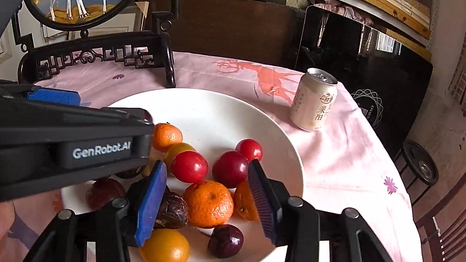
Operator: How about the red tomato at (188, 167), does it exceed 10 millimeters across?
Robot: Yes.
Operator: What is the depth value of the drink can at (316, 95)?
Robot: 259 millimeters.
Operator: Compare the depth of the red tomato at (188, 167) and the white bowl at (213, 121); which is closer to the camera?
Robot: The red tomato.
